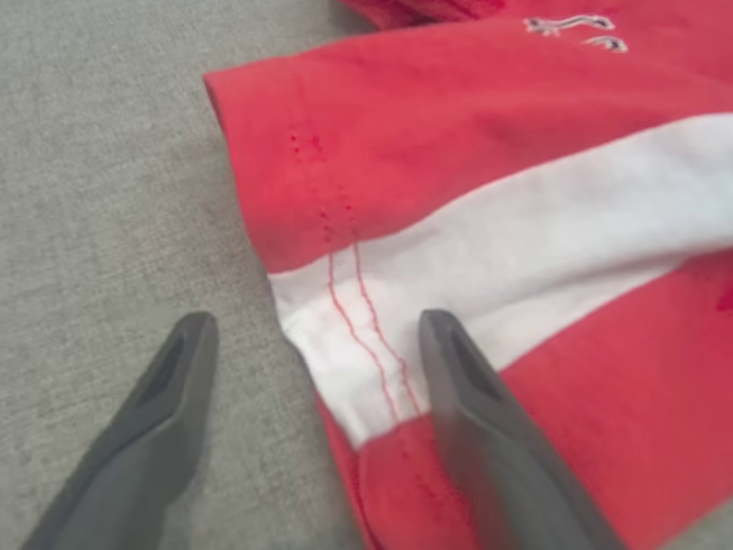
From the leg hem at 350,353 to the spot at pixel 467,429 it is 3 centimetres.
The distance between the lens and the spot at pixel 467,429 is 8 centimetres.
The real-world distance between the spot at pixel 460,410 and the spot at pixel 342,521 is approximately 3 centimetres.
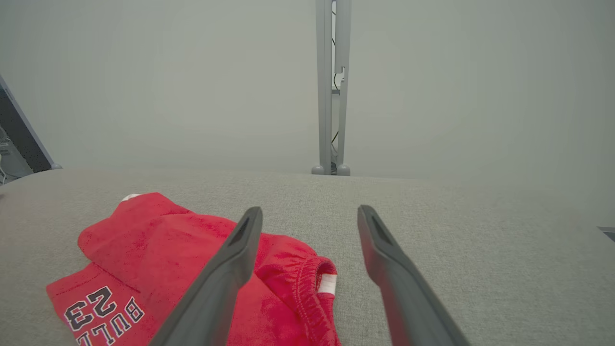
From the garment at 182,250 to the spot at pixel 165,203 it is 9 centimetres.
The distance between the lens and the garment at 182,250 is 19 centimetres.
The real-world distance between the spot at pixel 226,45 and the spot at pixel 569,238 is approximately 70 centimetres.
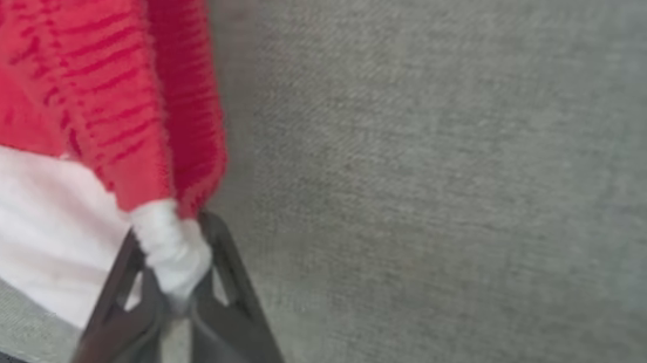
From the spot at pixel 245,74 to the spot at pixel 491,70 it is 4 centimetres.
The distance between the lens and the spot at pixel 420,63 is 10 centimetres.
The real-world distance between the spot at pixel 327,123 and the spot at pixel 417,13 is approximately 2 centimetres.
